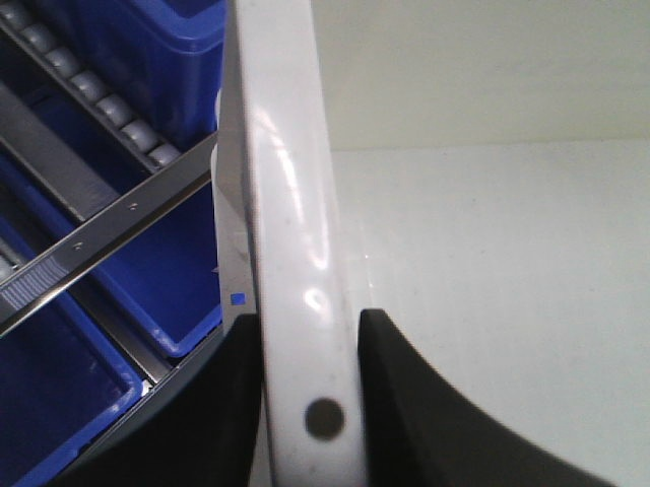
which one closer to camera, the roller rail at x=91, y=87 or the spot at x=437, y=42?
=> I'd say the spot at x=437, y=42.
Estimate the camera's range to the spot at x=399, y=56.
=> Roughly 0.229m.
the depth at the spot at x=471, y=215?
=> I'd say 0.339m.
